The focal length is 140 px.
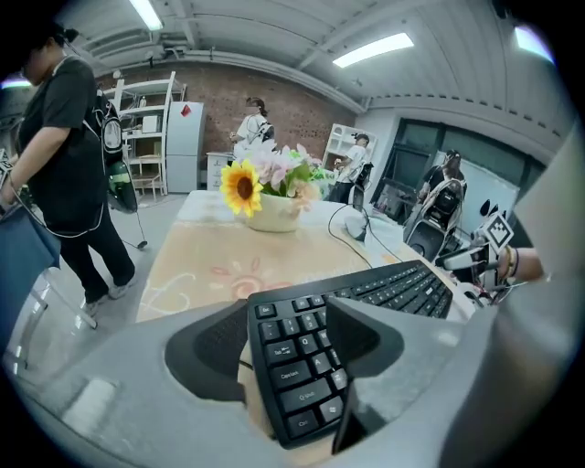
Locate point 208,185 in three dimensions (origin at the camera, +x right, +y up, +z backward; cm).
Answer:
(-142.9, 81.3, -220.6)

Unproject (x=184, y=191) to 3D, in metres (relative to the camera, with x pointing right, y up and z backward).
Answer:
(-1.833, 0.684, -2.035)

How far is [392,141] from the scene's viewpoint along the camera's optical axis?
2272 mm

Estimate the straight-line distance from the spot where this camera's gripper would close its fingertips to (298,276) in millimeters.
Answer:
107

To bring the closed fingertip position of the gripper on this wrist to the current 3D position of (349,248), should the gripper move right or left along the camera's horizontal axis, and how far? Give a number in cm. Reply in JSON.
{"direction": "right", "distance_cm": 14.6}

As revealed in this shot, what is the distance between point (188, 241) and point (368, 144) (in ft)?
11.339

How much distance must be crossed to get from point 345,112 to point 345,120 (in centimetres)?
19.1

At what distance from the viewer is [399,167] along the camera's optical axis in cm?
240.4

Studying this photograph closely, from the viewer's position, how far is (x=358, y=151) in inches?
67.46

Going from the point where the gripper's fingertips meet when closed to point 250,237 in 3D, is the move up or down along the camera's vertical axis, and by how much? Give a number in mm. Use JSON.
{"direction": "up", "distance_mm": 40}

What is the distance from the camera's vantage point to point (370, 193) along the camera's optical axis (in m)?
2.860

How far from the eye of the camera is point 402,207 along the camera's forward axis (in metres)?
2.425

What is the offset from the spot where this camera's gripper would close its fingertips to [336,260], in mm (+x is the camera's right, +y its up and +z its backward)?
(93, -9, -169)

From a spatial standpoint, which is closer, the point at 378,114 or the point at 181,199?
the point at 181,199

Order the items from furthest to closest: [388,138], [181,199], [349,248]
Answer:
[388,138] > [181,199] > [349,248]

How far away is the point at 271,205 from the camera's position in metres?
0.267

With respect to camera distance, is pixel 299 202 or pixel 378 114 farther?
pixel 378 114

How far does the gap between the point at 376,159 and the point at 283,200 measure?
3341mm

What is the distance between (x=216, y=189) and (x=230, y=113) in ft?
5.029

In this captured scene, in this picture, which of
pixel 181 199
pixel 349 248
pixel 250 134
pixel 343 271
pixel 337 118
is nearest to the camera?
pixel 343 271

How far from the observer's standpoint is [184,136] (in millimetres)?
1579

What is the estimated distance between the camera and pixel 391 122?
2058 millimetres

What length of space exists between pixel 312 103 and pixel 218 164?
2.432 m

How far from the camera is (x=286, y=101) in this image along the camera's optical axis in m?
2.248

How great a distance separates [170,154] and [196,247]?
255.9 cm

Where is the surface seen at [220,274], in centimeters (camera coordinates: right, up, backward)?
(-9.7, -6.3, -17.9)

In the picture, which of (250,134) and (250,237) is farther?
(250,134)
